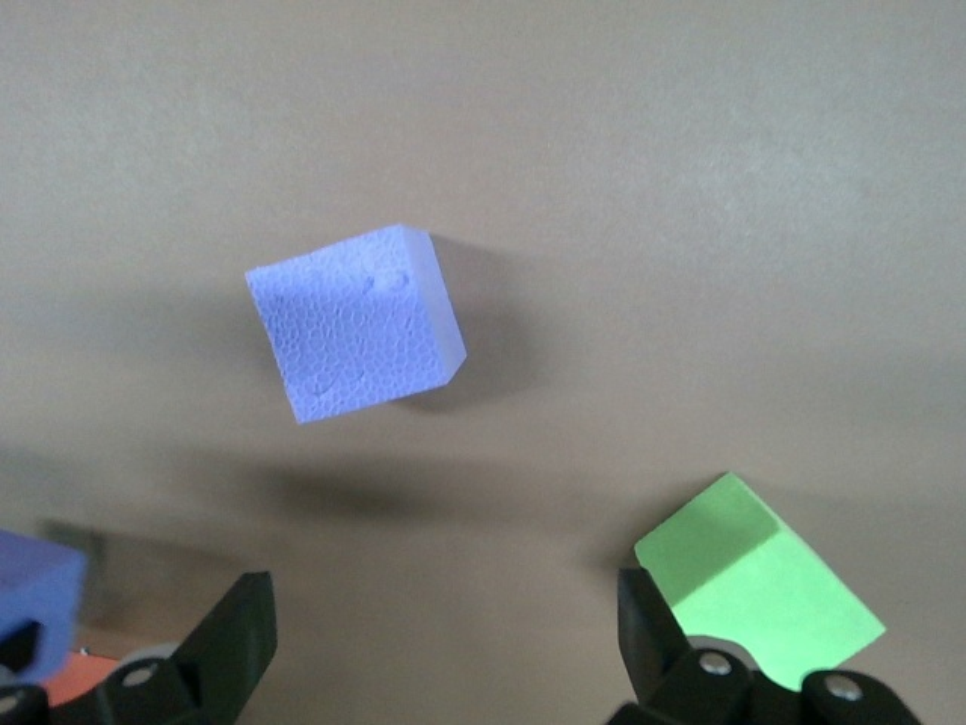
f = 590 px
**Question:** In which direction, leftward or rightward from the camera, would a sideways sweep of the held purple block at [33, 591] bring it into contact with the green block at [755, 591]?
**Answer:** rightward

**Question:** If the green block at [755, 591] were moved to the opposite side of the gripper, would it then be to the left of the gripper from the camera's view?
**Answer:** yes

